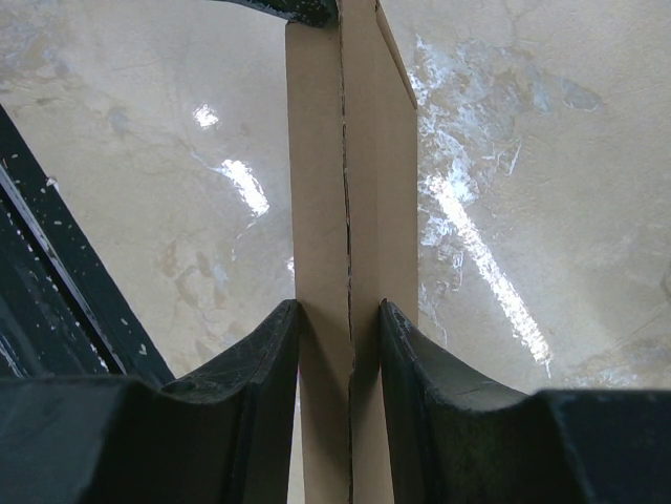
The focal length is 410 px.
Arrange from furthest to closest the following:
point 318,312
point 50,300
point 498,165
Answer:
1. point 50,300
2. point 498,165
3. point 318,312

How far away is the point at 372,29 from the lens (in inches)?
5.40

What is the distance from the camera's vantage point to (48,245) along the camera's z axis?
30.5 cm

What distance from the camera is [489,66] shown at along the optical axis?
25.3 cm

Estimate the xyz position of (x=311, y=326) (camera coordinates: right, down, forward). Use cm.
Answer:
(-1.1, 2.3, 13.9)

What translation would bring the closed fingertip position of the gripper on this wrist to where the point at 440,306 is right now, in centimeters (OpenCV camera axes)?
(6.5, 1.3, 12.0)

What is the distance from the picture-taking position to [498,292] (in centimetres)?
26.4

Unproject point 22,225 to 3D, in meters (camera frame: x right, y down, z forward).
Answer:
(-0.240, -0.025, 0.305)

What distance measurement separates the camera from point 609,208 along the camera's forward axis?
9.87 inches

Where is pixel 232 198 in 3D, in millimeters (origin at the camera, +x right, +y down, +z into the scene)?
(-76, -41, 283)

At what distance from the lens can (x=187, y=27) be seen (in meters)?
0.276

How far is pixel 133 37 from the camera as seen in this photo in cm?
28.2

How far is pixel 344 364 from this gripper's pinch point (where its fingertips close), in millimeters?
23

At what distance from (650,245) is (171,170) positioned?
1.033 feet

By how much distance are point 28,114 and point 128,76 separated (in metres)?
0.084

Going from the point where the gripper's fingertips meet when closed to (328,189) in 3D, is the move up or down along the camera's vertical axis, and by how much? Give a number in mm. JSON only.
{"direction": "up", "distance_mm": 40}

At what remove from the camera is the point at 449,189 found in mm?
263

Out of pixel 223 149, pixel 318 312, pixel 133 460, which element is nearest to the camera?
pixel 133 460

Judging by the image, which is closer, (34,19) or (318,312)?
(318,312)

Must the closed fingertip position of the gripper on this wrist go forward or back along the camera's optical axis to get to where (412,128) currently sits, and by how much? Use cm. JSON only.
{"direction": "forward", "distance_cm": 9.7}

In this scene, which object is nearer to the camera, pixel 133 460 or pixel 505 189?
pixel 133 460

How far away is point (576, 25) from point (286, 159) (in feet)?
0.638

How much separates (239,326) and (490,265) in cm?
17.4

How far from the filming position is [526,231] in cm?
25.9

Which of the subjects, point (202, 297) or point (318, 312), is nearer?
point (318, 312)

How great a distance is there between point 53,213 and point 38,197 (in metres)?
0.017

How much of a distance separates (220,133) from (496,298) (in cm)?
21.3
